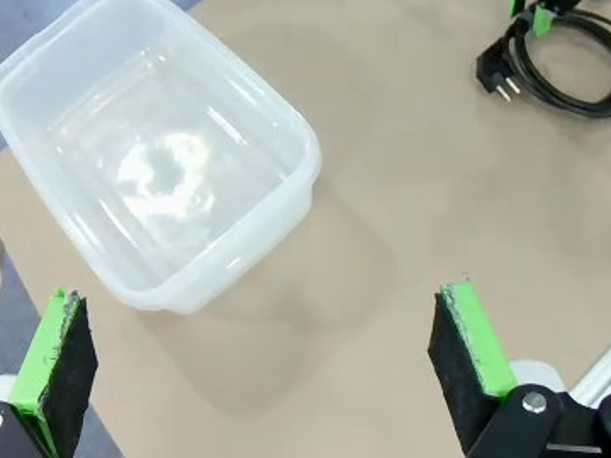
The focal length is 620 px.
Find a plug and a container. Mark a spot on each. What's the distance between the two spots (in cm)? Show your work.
Plug: pixel (493, 63), depth ≈ 59.5 cm
Container: pixel (172, 165), depth ≈ 63.9 cm
Difference across the image ≈ 34.5 cm
Depth difference = 63.9 − 59.5 = 4.4 cm
Total distance = √(difference across the image² + depth difference²) = √(34.5² + 4.4²) = 34.8 cm
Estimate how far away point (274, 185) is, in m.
0.604
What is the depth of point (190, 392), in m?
0.523
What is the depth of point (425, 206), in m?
0.565
